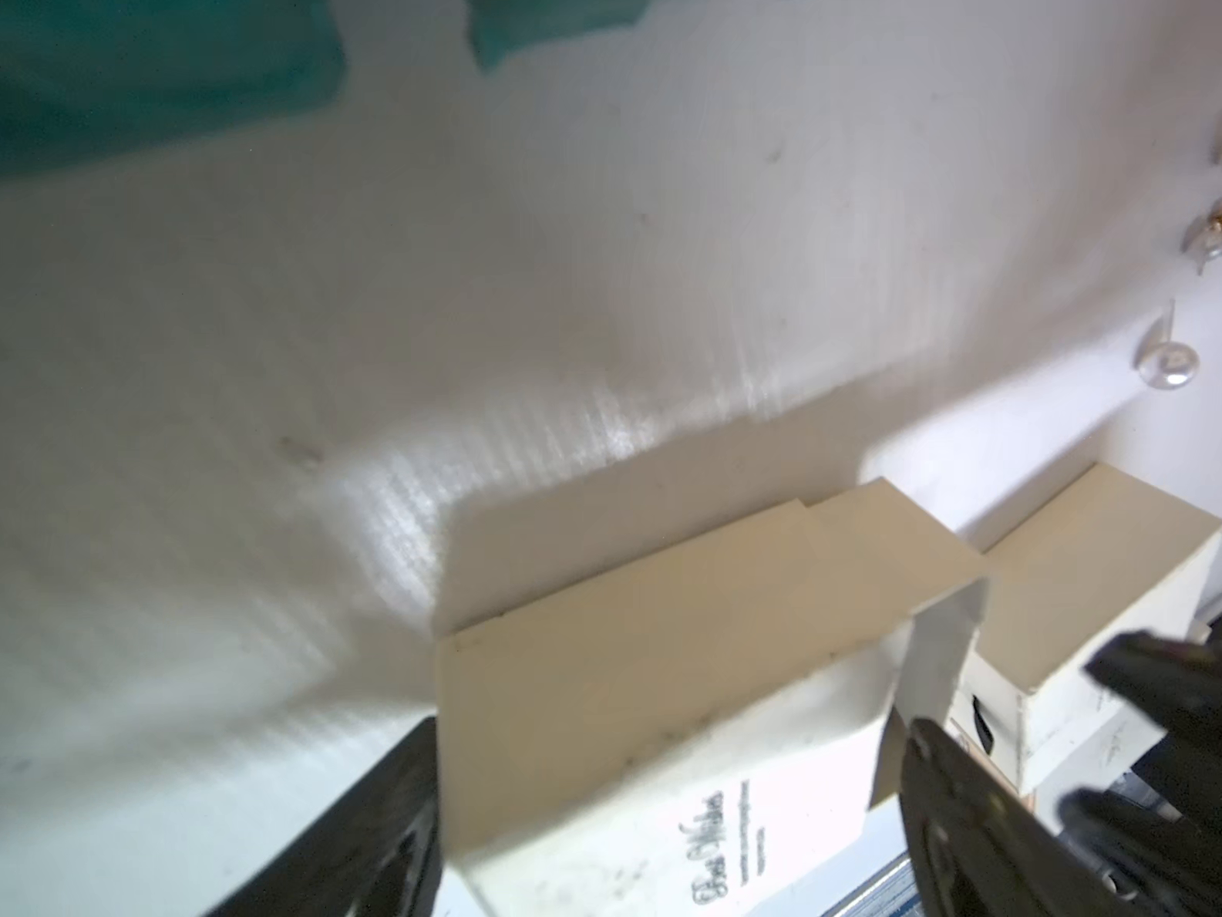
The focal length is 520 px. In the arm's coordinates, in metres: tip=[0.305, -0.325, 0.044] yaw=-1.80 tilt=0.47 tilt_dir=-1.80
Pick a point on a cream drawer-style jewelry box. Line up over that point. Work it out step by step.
Cream drawer-style jewelry box: at (648, 672)
Where the gripper would land: (677, 741)
Offset right in the picture ≈ -0.005 m
Offset up in the picture ≈ 0.017 m
Picture right, in the arm's axes = (cos(yaw), sin(yaw)) = (cos(-1.80), sin(-1.80)) = (-0.227, -0.974)
Picture up, in the arm's axes = (-sin(yaw), cos(yaw)) = (0.974, -0.227)
Move = offset right × picture right + offset up × picture up = -0.005 × (-0.227, -0.974) + 0.017 × (0.974, -0.227) = (0.018, 0.001) m
Goal = tip + move = (0.305, -0.325) + (0.018, 0.001) = (0.323, -0.324) m
Length of the move = √(0.018² + 0.001²) = 0.018 m
Already lined up (within 0.02 m)? 0.018 < 0.02, so yes
